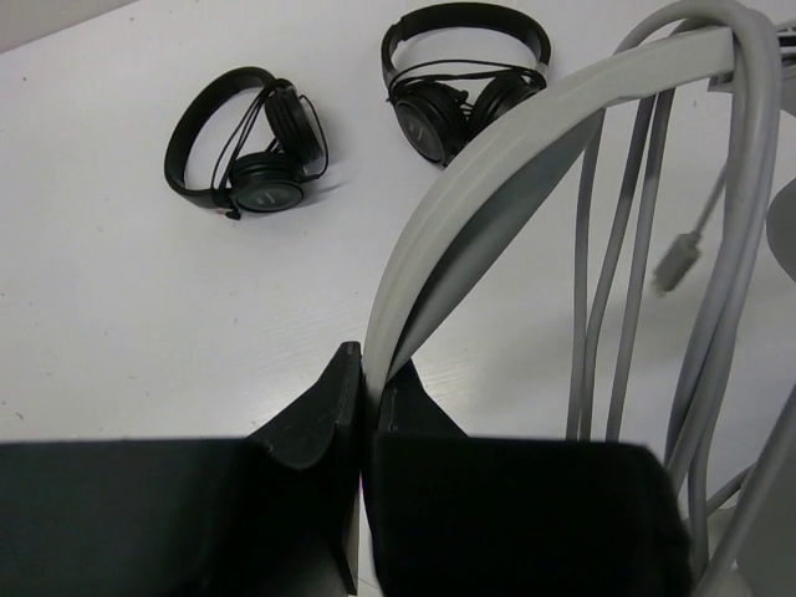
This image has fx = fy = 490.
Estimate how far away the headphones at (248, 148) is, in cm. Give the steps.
True size ≈ 13.8 cm
Opposite edges: (201, 206), (295, 92)
Size in the image = √((295 - 201)² + (206 - 92)²) = 148 px
Distance = focal length · true size / size in the image = 490 · 13.8 / 148 = 45.7 cm
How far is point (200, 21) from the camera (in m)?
0.553
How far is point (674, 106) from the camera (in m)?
0.434
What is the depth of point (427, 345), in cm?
42.4
